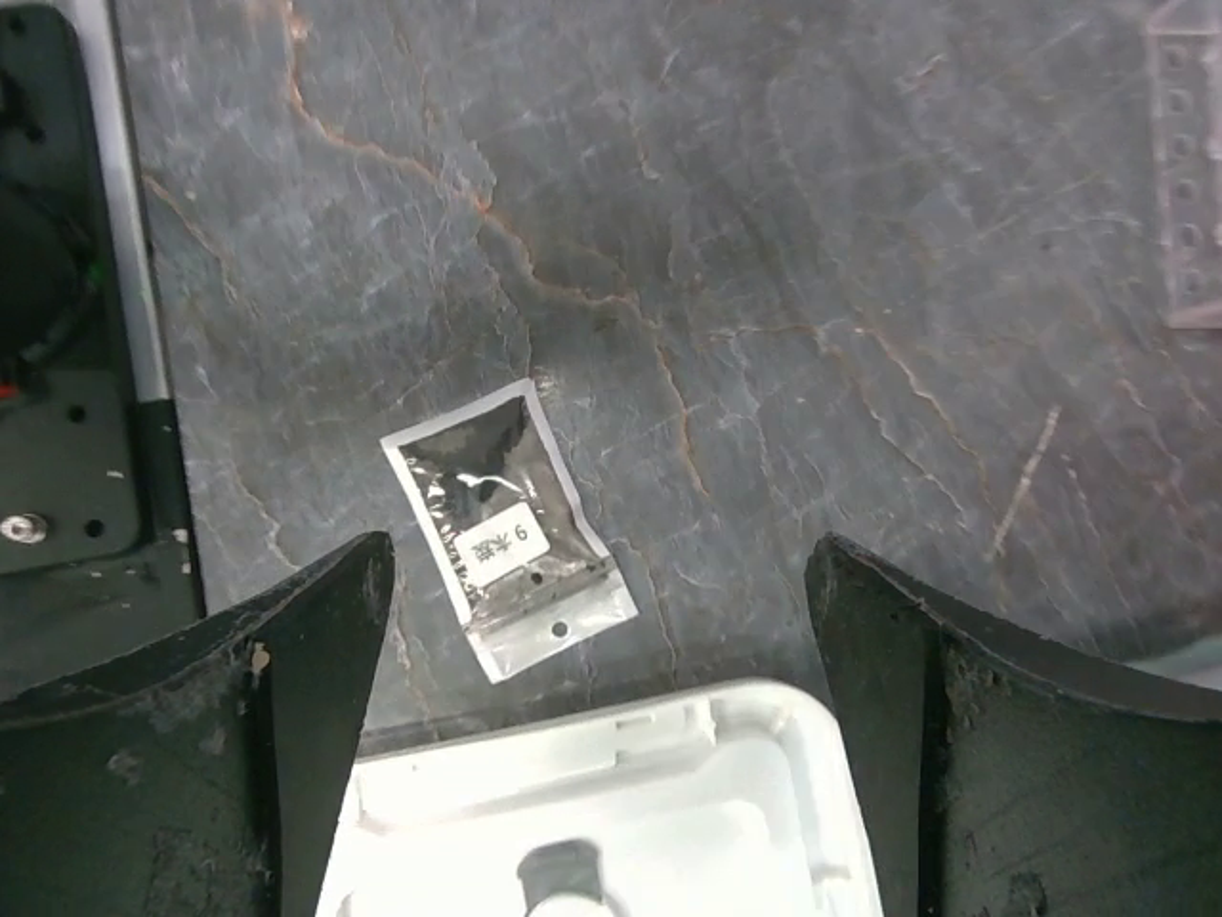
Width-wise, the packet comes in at 5.6 centimetres.
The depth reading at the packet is 27.3 centimetres.
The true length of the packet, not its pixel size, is 9.6 centimetres.
